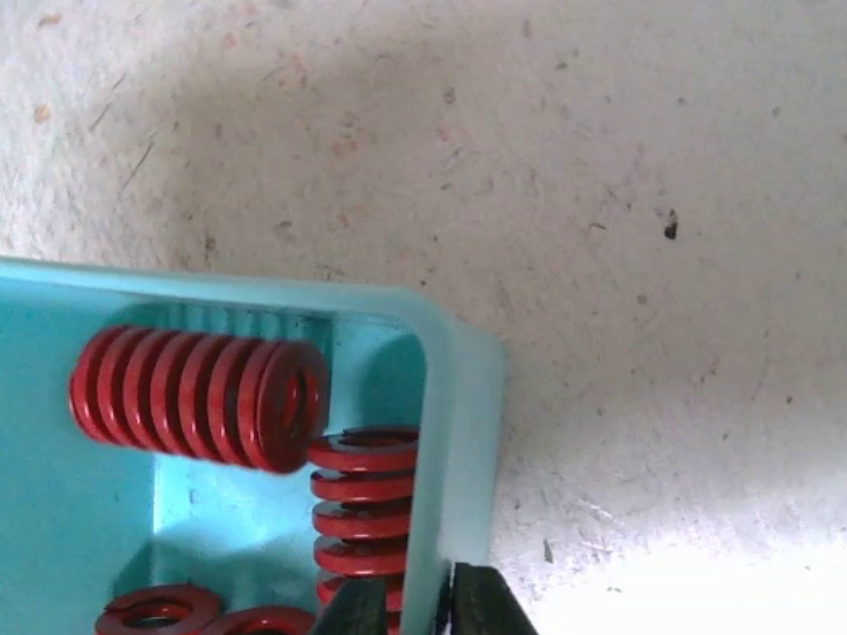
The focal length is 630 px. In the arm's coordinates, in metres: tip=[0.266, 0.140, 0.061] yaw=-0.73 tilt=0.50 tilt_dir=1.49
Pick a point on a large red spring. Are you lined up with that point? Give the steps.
Large red spring: pixel (210, 396)
Where the gripper would land: (468, 530)
Offset right in the image ≈ -0.047 m
Offset up in the image ≈ 0.029 m
Image right, in the arm's axes = (cos(yaw), sin(yaw)) = (cos(-0.73), sin(-0.73)) = (0.745, -0.667)
Image up, in the arm's axes = (-sin(yaw), cos(yaw)) = (0.667, 0.745)
Move = offset right * image right + offset up * image up = -0.047 * (0.745, -0.667) + 0.029 * (0.667, 0.745) = (-0.016, 0.053) m
Target = tip + move = (0.266, 0.140) + (-0.016, 0.053) = (0.250, 0.193) m
Distance to move = sqrt((-0.016)^2 + 0.053^2) = 0.055 m
Lined up (within 0.02 m)? 0.055 >= 0.02, so no
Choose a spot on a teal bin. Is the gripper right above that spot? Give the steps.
Teal bin: pixel (25, 524)
Where the gripper would land: (468, 530)
Offset right in the image ≈ -0.098 m
Offset up in the image ≈ -0.001 m
Image right, in the arm's axes = (cos(yaw), sin(yaw)) = (cos(-0.73), sin(-0.73)) = (0.745, -0.667)
Image up, in the arm's axes = (-sin(yaw), cos(yaw)) = (0.667, 0.745)
Move = offset right * image right + offset up * image up = -0.098 * (0.745, -0.667) + (-0.001) * (0.667, 0.745) = (-0.074, 0.065) m
Target = tip + move = (0.266, 0.140) + (-0.074, 0.065) = (0.192, 0.205) m
Distance to move = sqrt((-0.074)^2 + 0.065^2) = 0.098 m
Lined up (within 0.02 m)? 0.098 >= 0.02, so no
